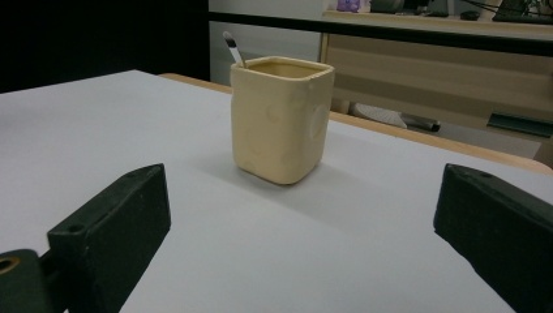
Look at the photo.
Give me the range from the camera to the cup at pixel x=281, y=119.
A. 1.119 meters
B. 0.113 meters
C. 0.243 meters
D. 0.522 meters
C.
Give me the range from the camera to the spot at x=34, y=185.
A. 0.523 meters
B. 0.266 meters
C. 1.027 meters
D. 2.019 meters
B.
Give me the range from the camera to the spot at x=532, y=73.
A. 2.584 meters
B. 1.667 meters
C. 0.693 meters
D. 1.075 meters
D.
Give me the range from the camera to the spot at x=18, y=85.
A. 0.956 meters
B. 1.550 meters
A.
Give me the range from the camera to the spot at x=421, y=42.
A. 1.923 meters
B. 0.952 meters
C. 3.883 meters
B.
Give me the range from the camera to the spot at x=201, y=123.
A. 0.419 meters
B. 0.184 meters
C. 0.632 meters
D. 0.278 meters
A.
